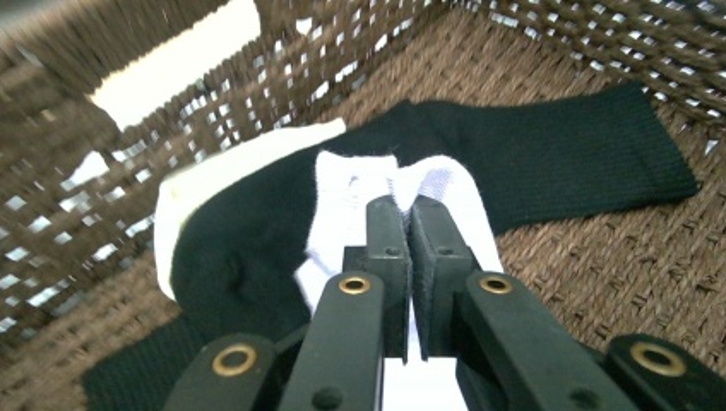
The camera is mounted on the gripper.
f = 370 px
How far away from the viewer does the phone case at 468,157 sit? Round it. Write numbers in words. Phone case not visible
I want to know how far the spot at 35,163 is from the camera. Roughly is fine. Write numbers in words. One hundred thirty-seven millimetres
